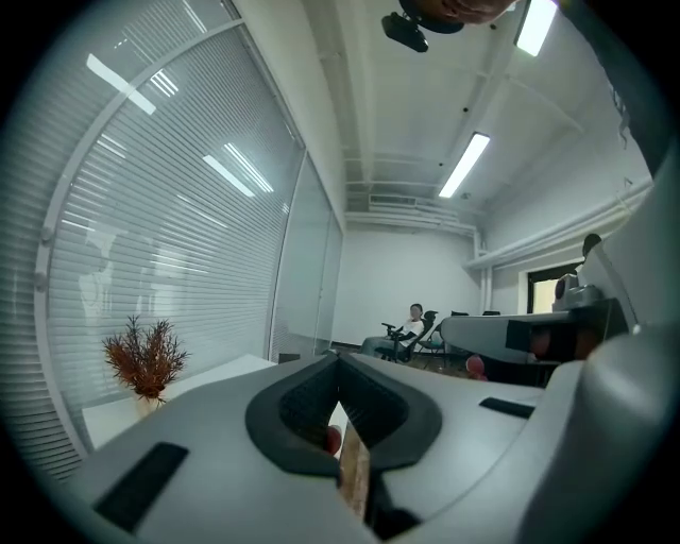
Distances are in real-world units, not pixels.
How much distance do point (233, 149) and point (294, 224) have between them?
73.6 centimetres

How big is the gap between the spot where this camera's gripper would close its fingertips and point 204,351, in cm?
78.6

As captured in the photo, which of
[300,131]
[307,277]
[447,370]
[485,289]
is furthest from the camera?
[485,289]

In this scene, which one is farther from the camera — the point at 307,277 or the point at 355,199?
the point at 355,199

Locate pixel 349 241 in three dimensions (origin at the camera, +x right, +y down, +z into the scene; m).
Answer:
(0.188, -0.666, 3.424)

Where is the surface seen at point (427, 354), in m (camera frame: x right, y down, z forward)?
(1.864, 1.754, 2.965)

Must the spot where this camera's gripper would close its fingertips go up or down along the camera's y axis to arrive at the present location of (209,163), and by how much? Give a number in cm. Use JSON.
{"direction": "up", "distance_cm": 50.2}

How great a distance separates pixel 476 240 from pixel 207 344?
4.135 metres

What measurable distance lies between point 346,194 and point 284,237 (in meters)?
2.530

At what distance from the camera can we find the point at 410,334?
2.123 meters

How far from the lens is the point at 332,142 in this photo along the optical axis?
185.1 cm

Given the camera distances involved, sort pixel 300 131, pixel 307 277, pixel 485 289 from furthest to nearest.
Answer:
pixel 485 289
pixel 307 277
pixel 300 131

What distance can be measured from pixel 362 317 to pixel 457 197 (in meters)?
3.103

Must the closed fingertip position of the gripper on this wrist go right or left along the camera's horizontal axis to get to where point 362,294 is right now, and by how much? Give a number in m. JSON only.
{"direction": "right", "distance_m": 0.449}

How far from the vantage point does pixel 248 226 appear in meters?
0.771

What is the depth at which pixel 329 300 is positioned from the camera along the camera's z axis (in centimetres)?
266.4

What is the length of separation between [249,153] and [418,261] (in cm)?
335.1

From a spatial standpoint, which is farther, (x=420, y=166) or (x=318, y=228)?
(x=420, y=166)

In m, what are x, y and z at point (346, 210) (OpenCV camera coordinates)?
(0.136, -1.283, 3.208)

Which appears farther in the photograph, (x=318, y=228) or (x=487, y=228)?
(x=487, y=228)

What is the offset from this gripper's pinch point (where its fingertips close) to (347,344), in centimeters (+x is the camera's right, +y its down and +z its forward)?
(14.7, 142.3, 298.8)

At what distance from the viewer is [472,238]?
3143 mm

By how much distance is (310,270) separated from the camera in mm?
1717

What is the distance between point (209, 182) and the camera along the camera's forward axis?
49.9 centimetres

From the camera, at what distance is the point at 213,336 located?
587mm

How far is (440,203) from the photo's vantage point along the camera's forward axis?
9.376 feet

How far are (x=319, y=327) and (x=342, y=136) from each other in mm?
3006
